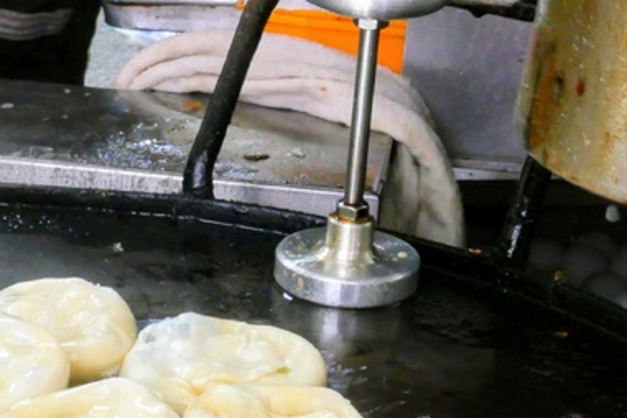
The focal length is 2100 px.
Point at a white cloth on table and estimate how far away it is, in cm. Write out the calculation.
Pixel: (328, 101)
Edge pixels: (168, 37), (459, 188)
Apparent size = √((459 - 168)² + (188 - 37)²) = 328 px
Real size ≈ 20.1 cm
Depth = focal length · real size / apparent size = 2100 · 20.1 / 328 = 128.7 cm
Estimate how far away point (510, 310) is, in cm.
108.1
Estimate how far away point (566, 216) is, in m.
1.586
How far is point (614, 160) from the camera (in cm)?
89.7
